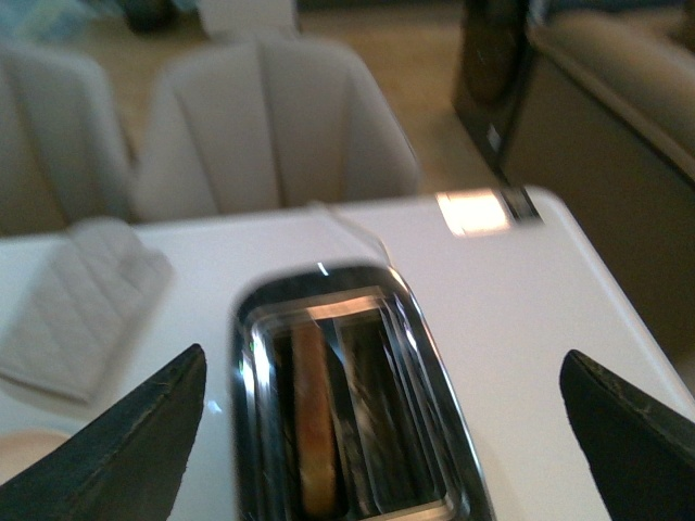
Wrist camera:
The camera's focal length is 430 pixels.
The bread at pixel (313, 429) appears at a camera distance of 27.0 centimetres.
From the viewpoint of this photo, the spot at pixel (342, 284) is 34.9 centimetres away.
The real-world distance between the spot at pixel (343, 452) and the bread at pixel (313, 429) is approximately 2.9 centimetres.
